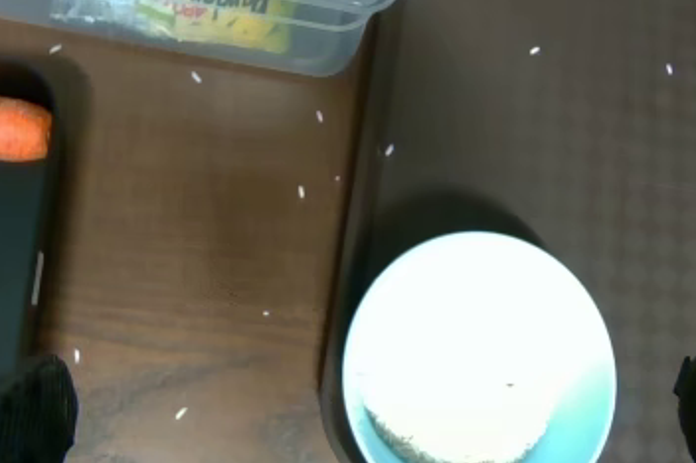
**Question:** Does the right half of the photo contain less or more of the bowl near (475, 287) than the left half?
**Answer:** more

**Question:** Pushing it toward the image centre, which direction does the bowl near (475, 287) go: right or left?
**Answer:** left

